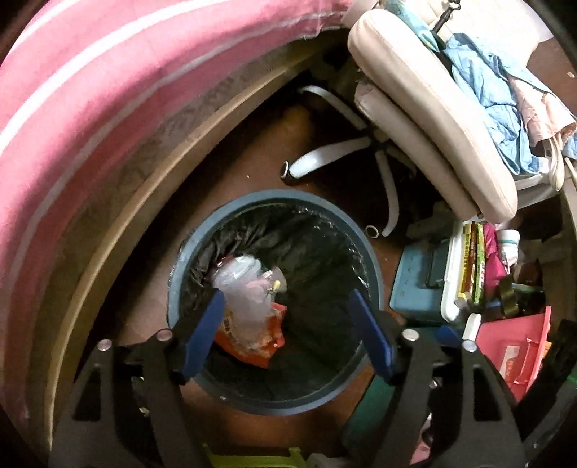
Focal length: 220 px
<question>Would the spot at x=212, y=68 be more than 0.08 m from the camera in this shot? Return JSON.</question>
<answer>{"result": true}</answer>
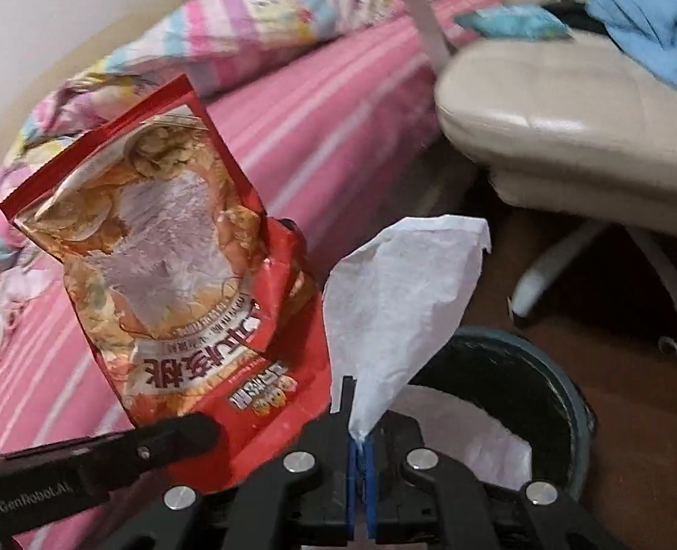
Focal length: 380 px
<question>Would the spot at x=226, y=293 be more than 0.086 m from the camera in this shot? Return JSON.</question>
<answer>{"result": true}</answer>
